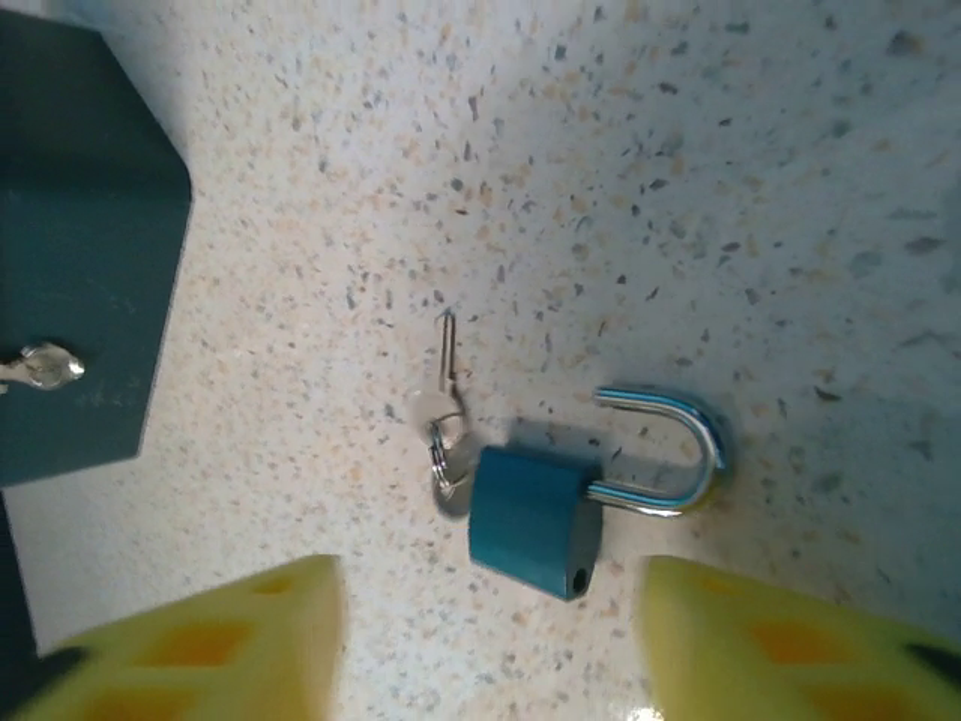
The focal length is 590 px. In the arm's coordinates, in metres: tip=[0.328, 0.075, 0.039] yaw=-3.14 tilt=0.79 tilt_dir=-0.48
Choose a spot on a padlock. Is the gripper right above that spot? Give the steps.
Padlock: at (533, 523)
Spot straight below the gripper: (552, 551)
Gap right in the picture ≈ -0.004 m
Gap up in the picture ≈ 0.004 m
Picture right, in the arm's axes = (cos(yaw), sin(yaw)) = (cos(-3.14), sin(-3.14)) = (-1.000, -0.002)
Picture up, in the arm's axes = (-sin(yaw), cos(yaw)) = (0.002, -1.000)
Move = gap right × picture right + gap up × picture up = -0.004 × (-1.000, -0.002) + 0.004 × (0.002, -1.000) = (0.004, -0.004) m
Target = tip + move = (0.328, 0.075) + (0.004, -0.004) = (0.332, 0.071) m
Distance to move = √(0.004² + (-0.004)²) = 0.006 m
Lined up (within 0.02 m)? 0.006 < 0.02, so yes
